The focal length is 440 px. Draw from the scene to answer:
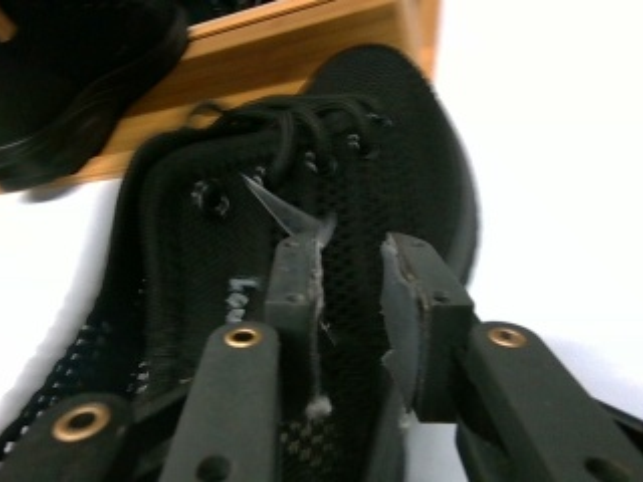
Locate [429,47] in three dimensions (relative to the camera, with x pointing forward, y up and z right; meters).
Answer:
(0.287, 0.127, 0.070)

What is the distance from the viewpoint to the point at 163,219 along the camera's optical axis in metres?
0.172

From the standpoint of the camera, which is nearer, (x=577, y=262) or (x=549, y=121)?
(x=577, y=262)

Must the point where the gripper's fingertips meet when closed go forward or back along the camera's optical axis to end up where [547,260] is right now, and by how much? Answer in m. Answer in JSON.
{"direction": "forward", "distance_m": 0.062}

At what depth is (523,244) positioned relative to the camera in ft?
0.597

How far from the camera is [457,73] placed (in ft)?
0.895

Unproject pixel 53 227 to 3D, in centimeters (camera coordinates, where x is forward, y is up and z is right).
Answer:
(32.2, 1.0, -20.1)

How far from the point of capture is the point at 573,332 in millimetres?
154

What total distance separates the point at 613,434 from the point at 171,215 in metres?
0.157

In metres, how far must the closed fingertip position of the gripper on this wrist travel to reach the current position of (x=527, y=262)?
0.099

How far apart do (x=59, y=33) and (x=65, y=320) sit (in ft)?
0.795

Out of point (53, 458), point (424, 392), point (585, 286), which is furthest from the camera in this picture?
point (585, 286)

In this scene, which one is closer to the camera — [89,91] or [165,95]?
[89,91]

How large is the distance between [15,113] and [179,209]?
0.758 ft

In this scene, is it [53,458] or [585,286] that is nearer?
[53,458]

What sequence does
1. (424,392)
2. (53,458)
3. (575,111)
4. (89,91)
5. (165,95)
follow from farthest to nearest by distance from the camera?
(165,95) > (89,91) > (575,111) > (424,392) > (53,458)

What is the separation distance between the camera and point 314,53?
0.346 metres

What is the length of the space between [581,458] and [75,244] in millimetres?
319

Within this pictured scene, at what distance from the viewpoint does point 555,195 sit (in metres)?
0.192

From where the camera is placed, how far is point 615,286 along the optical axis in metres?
0.159

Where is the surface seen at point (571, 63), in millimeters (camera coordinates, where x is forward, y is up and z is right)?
(243, 99, 139)

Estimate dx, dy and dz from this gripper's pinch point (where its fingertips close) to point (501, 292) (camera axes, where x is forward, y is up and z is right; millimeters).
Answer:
(60, -14, 64)

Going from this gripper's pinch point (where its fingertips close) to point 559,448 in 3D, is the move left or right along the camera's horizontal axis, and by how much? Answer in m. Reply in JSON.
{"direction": "right", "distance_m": 0.020}

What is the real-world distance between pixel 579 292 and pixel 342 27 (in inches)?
11.40

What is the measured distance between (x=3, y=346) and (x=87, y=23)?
10.71 inches

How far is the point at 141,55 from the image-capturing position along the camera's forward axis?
0.399 meters

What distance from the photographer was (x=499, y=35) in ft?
0.933
